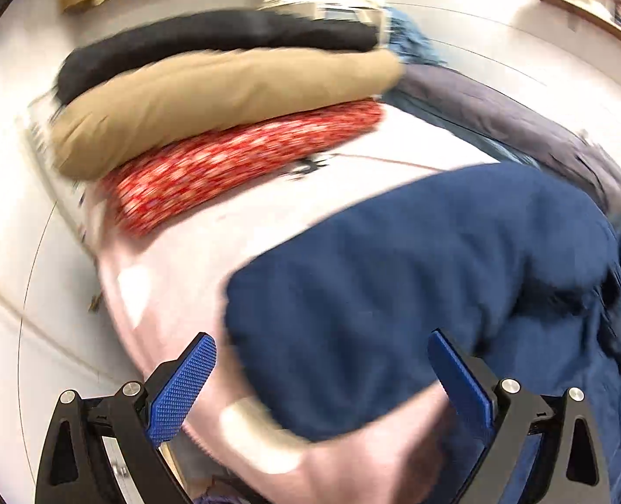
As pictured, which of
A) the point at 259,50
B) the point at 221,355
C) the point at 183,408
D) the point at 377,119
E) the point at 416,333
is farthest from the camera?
the point at 377,119

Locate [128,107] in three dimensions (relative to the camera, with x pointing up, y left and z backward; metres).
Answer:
(0.131, 0.167, -0.177)

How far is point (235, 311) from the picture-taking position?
13.4 centimetres

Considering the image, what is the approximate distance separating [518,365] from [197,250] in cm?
30.4

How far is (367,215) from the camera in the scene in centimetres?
14.8

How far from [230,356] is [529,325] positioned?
24.2 centimetres

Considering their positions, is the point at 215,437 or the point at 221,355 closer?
the point at 215,437

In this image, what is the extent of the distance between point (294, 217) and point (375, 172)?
150 mm

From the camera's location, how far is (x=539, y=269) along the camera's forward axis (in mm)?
137

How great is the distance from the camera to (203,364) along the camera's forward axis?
9.5cm

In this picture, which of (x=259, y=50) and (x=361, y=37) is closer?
(x=259, y=50)

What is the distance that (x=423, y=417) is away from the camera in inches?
6.10

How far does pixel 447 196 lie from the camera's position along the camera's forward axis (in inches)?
5.85

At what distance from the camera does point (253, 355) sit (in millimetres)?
126

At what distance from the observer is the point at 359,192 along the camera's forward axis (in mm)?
327

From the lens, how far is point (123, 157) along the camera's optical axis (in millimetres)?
204

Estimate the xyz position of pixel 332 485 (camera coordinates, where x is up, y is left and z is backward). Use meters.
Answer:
(-0.151, -0.012, -0.125)

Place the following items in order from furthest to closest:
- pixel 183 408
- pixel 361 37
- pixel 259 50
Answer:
pixel 361 37
pixel 259 50
pixel 183 408

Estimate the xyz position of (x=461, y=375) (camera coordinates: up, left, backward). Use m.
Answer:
(-0.040, -0.048, -0.070)

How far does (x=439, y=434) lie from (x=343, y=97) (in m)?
0.411

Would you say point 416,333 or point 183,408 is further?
point 416,333

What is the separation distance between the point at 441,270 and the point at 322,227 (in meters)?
0.069

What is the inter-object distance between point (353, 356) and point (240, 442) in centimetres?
10.5
